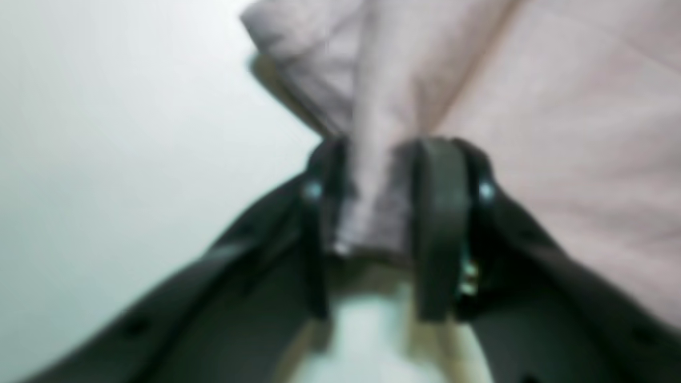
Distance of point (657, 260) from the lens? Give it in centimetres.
12.1
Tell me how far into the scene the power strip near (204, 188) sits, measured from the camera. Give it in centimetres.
Not found
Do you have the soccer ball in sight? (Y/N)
N
